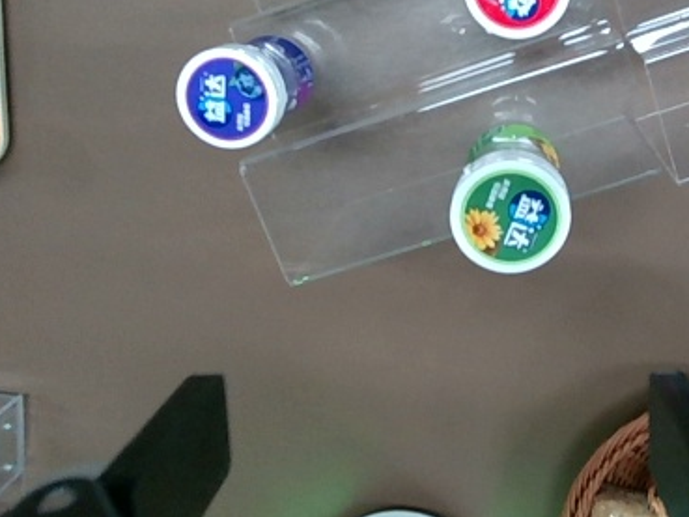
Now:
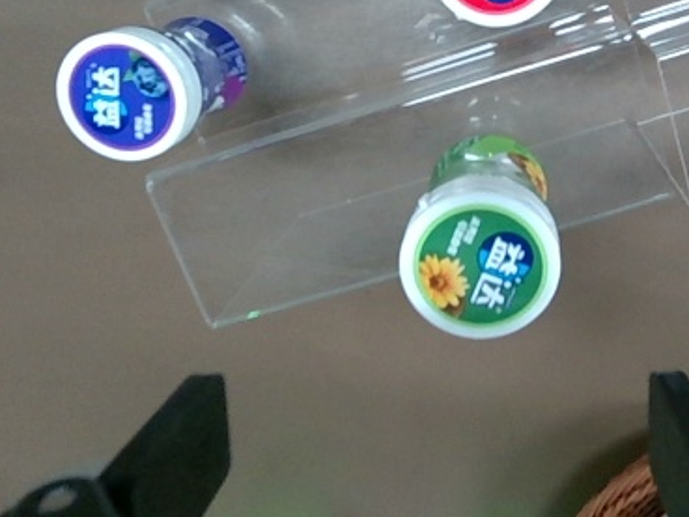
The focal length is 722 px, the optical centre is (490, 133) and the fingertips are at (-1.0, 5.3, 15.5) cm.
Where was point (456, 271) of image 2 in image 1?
[492, 221]
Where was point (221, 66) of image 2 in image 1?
[296, 74]
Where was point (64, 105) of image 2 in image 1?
[182, 105]
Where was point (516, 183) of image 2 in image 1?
[536, 157]
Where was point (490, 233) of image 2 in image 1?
[518, 191]
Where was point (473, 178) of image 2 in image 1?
[502, 152]
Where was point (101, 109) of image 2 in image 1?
[211, 108]
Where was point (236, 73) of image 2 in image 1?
[306, 80]
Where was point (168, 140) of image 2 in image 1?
[262, 132]
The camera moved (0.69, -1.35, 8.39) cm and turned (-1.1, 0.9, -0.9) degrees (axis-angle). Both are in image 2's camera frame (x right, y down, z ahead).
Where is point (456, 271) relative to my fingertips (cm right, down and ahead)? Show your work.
Same point in image 1: (492, 221)
Lens distortion: small
Corrected for the turn = (492, 221) rotated by (1.1, -0.9, 0.9) degrees = (479, 207)
Shift in y = 207 − 271 = -64 px
Pixels from centre = 207 − 133 = 74 px
Depth = (focal length × move down − pixels from centre × move ahead) / shift = (722 × (-1.35) − 74 × 8.39) / (-64) = (-974.7 − 620.86) / (-64) = -1595.56 / (-64) = 24.9 cm
Right of the camera = (x − centre x) × depth / focal length = (456 − 490) × 24.9 / 722 = -1.2 cm
Down from the camera = (y − centre y) × depth / focal length = (271 − 133) × 24.9 / 722 = 4.8 cm
Offset = (right, down, depth) − fingertips = (-1.2, 4.8, 24.9) − (-1.0, 5.3, 15.5) = (-0.2, -0.5, 9.4) cm
Would closing now pinch that exact spot? no
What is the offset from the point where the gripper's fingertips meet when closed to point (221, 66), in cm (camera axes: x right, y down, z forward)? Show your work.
Same point in image 1: (296, 74)
Lens distortion: small
Corrected for the turn = (296, 74) rotated by (1.1, -0.9, 0.9) degrees = (284, 57)
Shift in x = 284 − 221 = 63 px
Pixels from centre = 284 − 490 = -206 px
Depth = (focal length × move right − pixels from centre × move ahead) / shift = (722 × 0.69 − (-206) × 8.39) / 63 = (498.18 − (-1728.34)) / 63 = 2226.52 / 63 = 35.3 cm
Right of the camera = (x − centre x) × depth / focal length = (221 − 490) × 35.3 / 722 = -13.2 cm
Down from the camera = (y − centre y) × depth / focal length = (66 − 133) × 35.3 / 722 = -3.3 cm
Offset = (right, down, depth) − fingertips = (-13.2, -3.3, 35.3) − (-1.0, 5.3, 15.5) = (-12.2, -8.6, 19.8) cm
Would closing now pinch that exact spot? no
